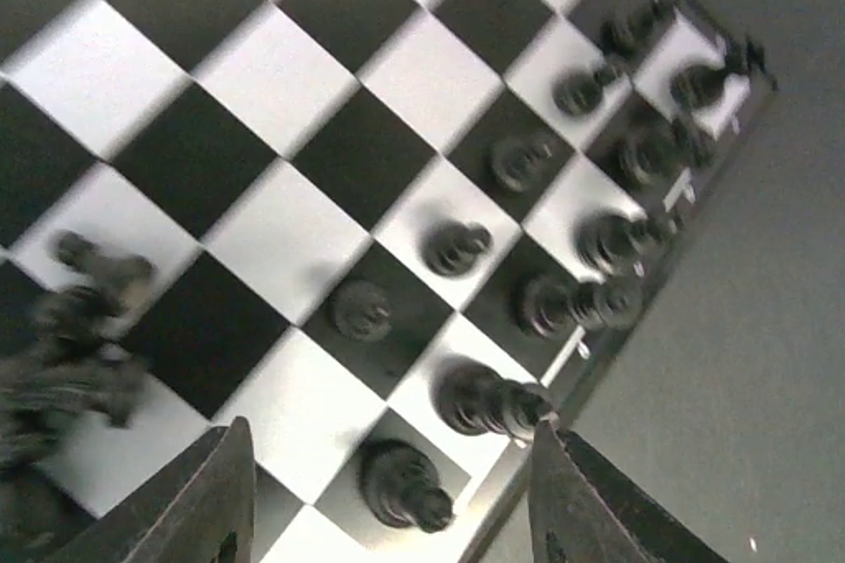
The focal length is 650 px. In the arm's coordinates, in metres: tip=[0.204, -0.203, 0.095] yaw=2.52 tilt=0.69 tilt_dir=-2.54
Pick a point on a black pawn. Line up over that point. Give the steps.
Black pawn: pixel (401, 489)
Where the gripper would land: (320, 422)
Offset right in the picture: about 0.018 m
Offset up in the picture: about -0.014 m
Picture right, in the arm's axes = (cos(yaw), sin(yaw)) = (cos(2.52), sin(2.52)) = (-0.813, 0.582)
Picture up, in the arm's axes = (-sin(yaw), cos(yaw)) = (-0.582, -0.813)
Move = offset right * picture right + offset up * picture up = 0.018 * (-0.813, 0.582) + (-0.014) * (-0.582, -0.813) = (-0.006, 0.022) m
Target = tip + move = (0.204, -0.203) + (-0.006, 0.022) = (0.198, -0.181) m
Distance to move = sqrt((-0.006)^2 + 0.022^2) = 0.023 m
Lined up already (within 0.02 m)? 0.023 >= 0.02, so no
